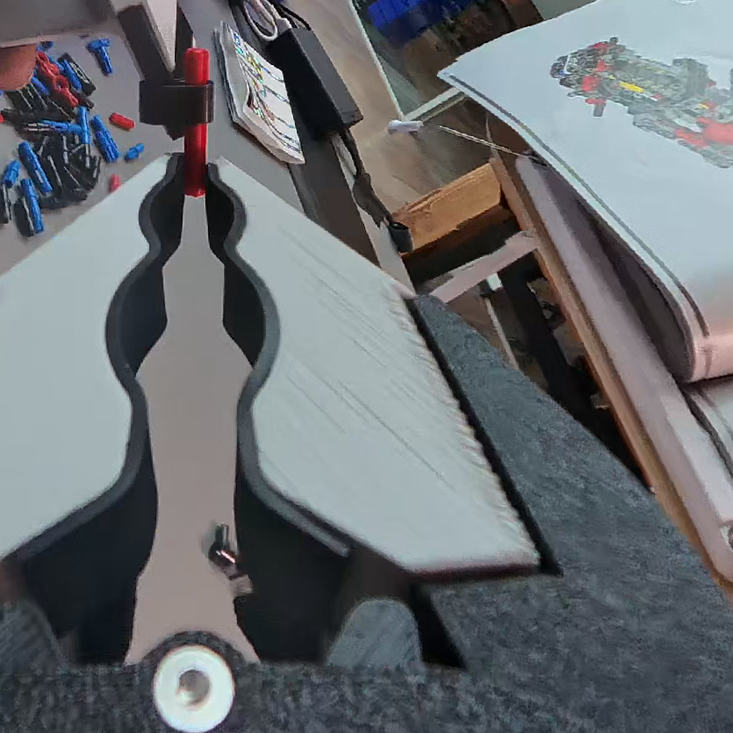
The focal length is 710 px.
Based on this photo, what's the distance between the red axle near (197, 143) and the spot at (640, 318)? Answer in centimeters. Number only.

27.7

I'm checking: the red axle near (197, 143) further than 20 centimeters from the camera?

No

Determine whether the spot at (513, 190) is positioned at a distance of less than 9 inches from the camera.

No

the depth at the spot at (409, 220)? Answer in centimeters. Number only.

279.3

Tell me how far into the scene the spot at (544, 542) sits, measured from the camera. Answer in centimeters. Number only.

7.6

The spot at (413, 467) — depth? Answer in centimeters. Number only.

7.9

